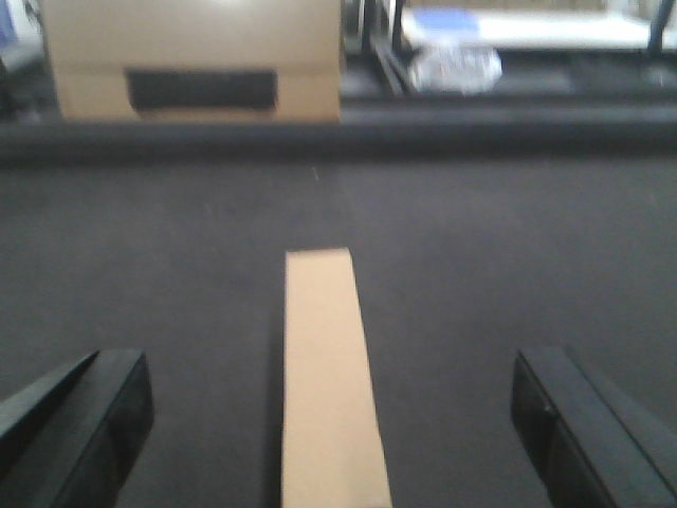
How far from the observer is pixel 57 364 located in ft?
1.729

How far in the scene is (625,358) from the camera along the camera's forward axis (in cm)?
54.8

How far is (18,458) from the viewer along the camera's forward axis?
8.5 cm

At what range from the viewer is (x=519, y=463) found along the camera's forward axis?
0.448m

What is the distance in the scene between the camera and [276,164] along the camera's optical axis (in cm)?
90.7

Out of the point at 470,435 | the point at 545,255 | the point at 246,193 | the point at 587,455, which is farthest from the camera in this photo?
the point at 246,193

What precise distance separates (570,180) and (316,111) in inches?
17.61

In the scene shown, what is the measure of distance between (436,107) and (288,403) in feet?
2.543

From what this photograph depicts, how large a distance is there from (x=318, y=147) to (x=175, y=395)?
0.568 m

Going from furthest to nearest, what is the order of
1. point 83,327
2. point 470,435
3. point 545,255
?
point 545,255
point 83,327
point 470,435

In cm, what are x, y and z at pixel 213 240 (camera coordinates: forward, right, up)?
(71.1, -15.9, -1.2)

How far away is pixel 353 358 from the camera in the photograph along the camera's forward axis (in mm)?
363

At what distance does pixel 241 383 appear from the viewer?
515mm

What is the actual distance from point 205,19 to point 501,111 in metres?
0.540

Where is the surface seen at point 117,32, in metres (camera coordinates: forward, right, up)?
(0.863, -0.349, 0.327)

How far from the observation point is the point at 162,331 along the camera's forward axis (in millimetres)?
570

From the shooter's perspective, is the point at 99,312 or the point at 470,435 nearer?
the point at 470,435

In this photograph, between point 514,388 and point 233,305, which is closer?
point 514,388

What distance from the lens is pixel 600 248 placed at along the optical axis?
28.05 inches

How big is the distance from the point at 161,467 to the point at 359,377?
21.2 cm

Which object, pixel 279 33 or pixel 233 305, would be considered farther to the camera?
pixel 279 33

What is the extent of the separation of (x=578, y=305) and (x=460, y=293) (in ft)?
0.437

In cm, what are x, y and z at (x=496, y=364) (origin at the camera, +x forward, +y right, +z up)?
(53.7, 16.9, -13.5)
